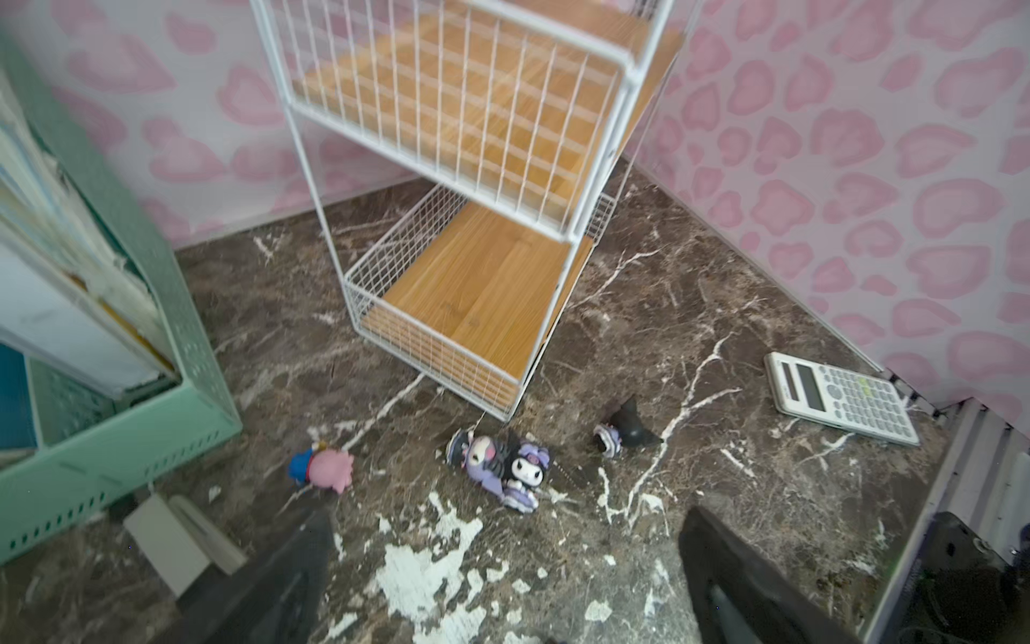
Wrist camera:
**Question:** If a zoomed-in crop is centered on the black figurine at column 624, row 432 and I want it on the pink tiny toy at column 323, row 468 instead, which way do I slide the crop, left or right?
**Answer:** left

**Question:** If the pink tiny toy stays put and the black figurine is nudged so they touch, which way is the black figurine nudged, right or left, as the camera sees it?
**Answer:** left

